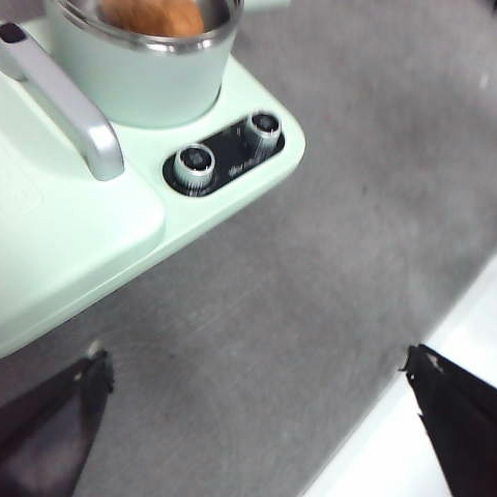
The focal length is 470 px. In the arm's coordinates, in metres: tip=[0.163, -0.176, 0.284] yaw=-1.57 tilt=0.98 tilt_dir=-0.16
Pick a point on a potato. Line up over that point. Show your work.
Potato: pixel (152, 16)
Where the gripper would land: (178, 496)
Error right in the image ≈ -0.066 m
Error up in the image ≈ 0.327 m
Image right, in the arm's axes = (cos(yaw), sin(yaw)) = (cos(-1.57), sin(-1.57)) = (0.001, -1.000)
Image up, in the arm's axes = (-sin(yaw), cos(yaw)) = (1.000, 0.001)
Move = error right × image right + error up × image up = -0.066 × (0.001, -1.000) + 0.327 × (1.000, 0.001) = (0.327, 0.066) m
Target = tip + move = (0.163, -0.176) + (0.327, 0.066) = (0.490, -0.110) m
Distance to move = √(0.327² + 0.066²) = 0.334 m
Lined up to begin with (within 0.02 m)? 0.334 ≥ 0.02, so no
